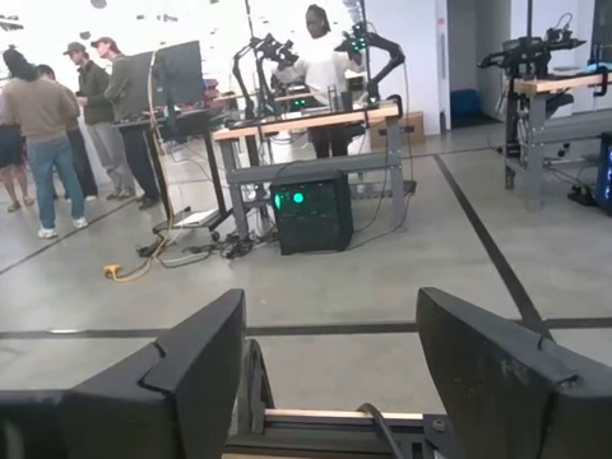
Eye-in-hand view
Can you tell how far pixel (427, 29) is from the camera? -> 5.29 metres.
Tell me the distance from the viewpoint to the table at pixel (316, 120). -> 2.50 metres.
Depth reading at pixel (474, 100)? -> 5.71 metres.
